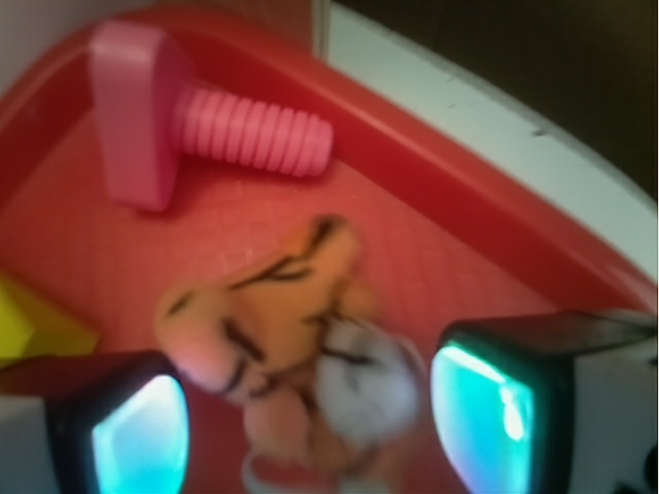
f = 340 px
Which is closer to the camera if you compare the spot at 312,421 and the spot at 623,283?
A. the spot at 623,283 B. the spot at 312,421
B
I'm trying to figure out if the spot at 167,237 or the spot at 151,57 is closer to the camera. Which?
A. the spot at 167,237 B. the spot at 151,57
B
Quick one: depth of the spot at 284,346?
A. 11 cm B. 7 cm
B
